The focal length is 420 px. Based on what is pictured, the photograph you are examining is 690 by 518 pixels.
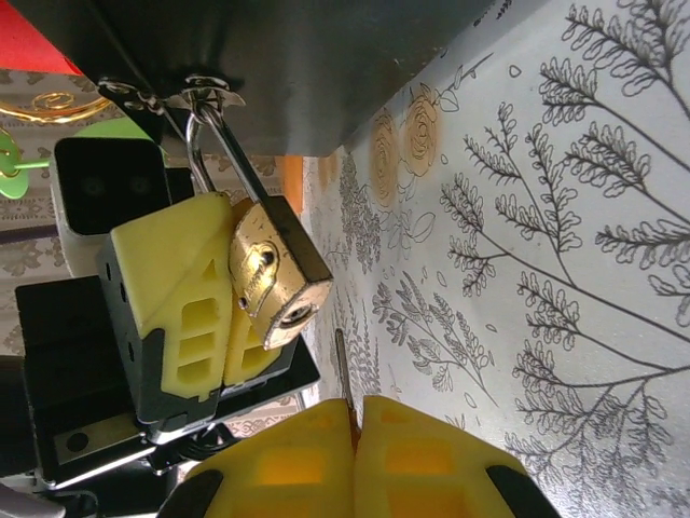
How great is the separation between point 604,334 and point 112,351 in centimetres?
15.4

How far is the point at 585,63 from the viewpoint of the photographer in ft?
0.233

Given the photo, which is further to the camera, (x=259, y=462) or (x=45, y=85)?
(x=45, y=85)

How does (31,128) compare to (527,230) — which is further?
(31,128)

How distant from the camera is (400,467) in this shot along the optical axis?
2.81 inches

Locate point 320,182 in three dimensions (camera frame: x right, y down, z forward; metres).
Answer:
(-0.022, -0.060, 0.334)

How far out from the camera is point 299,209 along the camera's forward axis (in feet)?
1.509

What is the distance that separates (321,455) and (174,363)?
6.8 centimetres

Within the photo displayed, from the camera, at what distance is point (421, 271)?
150 mm

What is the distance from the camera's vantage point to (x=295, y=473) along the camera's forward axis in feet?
0.215

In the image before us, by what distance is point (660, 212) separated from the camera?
0.198 feet

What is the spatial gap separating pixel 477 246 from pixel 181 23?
8.5cm

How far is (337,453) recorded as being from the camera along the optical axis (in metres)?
0.067

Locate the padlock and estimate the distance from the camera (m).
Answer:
(274, 274), 0.098 m

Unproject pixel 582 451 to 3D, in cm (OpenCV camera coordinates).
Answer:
(4.5, 3.7, 7.9)

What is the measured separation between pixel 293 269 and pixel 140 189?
12.5 centimetres

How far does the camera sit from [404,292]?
169 mm

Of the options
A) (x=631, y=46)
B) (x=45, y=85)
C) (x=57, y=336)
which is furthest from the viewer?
(x=45, y=85)

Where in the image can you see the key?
(341, 372)
